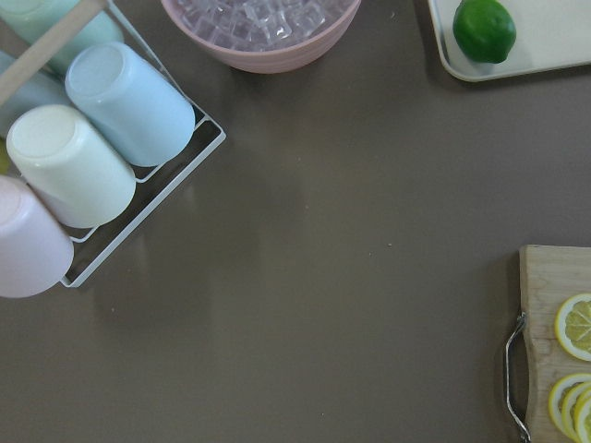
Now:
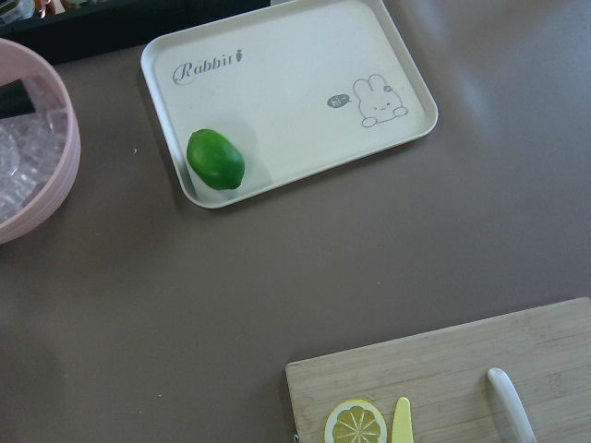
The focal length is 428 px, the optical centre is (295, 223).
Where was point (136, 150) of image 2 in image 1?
[394, 14]
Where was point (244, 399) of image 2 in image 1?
[470, 269]
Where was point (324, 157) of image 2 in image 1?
out of view
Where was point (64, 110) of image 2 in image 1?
out of view
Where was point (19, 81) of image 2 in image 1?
out of view
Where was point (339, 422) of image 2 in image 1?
[574, 311]
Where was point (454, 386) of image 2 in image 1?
out of view
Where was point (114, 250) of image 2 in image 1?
[363, 105]
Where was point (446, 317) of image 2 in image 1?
out of view
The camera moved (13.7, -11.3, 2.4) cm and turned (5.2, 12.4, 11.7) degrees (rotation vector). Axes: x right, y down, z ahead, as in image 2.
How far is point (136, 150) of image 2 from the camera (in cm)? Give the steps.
Match in image 1: (394, 14)
Lens distortion: small
Corrected for the turn = (394, 14) rotated by (-5.2, -12.4, -11.7) degrees = (260, 57)
Parallax in x = 260 − 136 = 124 px
Pixels from centre = 260 − 295 = -35 px
Depth = (focal length × move right − pixels from centre × move ahead) ÷ parallax = (428 × 13.7 − (-35) × 2.4) ÷ 124 = (5863.6 − (-84)) ÷ 124 = 5947.6 ÷ 124 = 48.0 cm
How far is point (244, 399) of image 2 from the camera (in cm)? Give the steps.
Match in image 1: (470, 269)
Lens distortion: small
Corrected for the turn = (470, 269) rotated by (-5.2, -12.4, -11.7) degrees = (380, 279)
Parallax in x = 380 − 244 = 136 px
Pixels from centre = 380 − 295 = 85 px
Depth = (focal length × move right − pixels from centre × move ahead) ÷ parallax = (428 × 13.7 − 85 × 2.4) ÷ 136 = (5863.6 − 204) ÷ 136 = 5659.6 ÷ 136 = 41.6 cm
